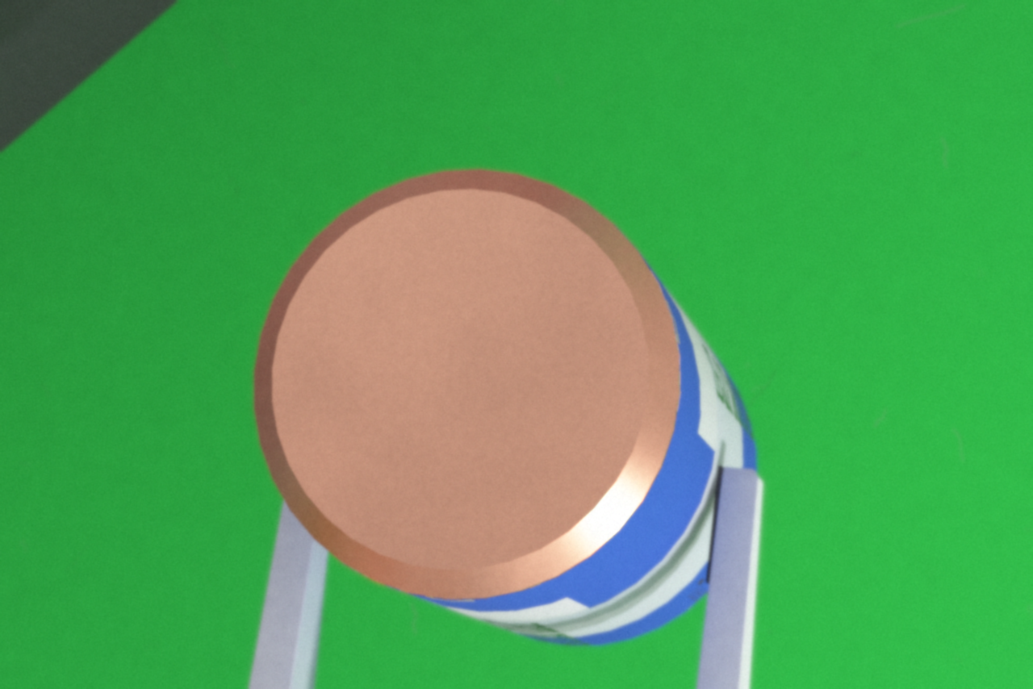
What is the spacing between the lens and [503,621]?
0.49 meters

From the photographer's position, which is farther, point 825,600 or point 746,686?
point 825,600

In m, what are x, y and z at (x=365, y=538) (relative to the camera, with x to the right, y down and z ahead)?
(-0.023, 0.029, 0.440)

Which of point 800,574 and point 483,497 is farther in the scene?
point 800,574

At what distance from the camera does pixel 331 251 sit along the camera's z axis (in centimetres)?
44.8

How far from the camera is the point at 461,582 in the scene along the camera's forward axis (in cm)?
43.8

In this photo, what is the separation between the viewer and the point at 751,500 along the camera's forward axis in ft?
1.60

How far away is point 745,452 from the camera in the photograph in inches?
20.84

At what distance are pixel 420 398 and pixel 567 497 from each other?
0.089 ft

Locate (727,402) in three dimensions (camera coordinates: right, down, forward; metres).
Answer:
(0.037, 0.010, 0.508)

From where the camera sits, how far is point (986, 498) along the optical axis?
0.73 metres

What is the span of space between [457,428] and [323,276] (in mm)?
32

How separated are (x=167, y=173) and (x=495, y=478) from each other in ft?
1.05

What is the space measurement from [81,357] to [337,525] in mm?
307

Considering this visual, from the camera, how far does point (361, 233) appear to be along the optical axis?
0.45 m

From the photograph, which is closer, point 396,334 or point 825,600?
point 396,334

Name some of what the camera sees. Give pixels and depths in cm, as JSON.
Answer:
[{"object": "can", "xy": [498, 409], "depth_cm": 43.9}]

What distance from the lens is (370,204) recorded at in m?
0.45
